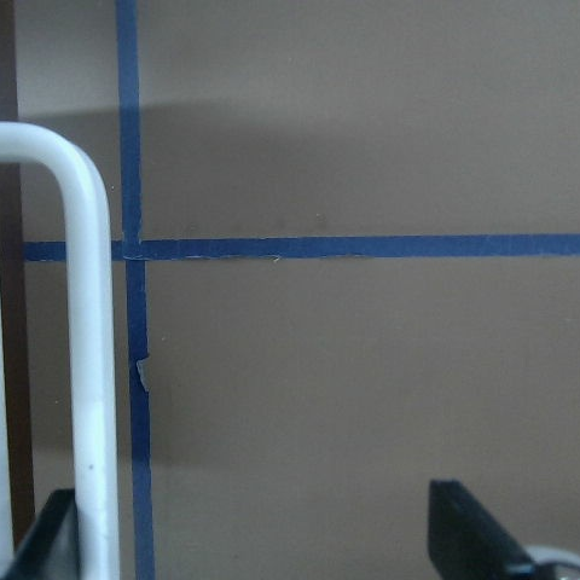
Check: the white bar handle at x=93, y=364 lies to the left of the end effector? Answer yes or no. Yes.
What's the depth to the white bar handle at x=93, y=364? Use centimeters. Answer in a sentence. That's 14.2 centimetres.
